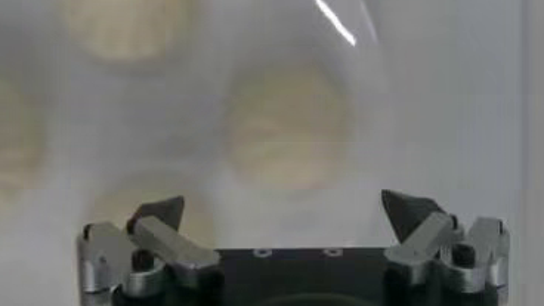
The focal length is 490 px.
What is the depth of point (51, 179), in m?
0.26
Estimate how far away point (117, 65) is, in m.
0.27
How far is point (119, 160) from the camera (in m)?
0.27
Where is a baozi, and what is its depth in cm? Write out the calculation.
Pixel: (287, 127)
Endpoints: (288, 68), (288, 189)
Apparent size = 189 - 68 = 121 px
Actual size ≈ 7.7 cm
Distance = focal length × actual size / apparent size = 490 × 7.7 / 121 = 31.2 cm
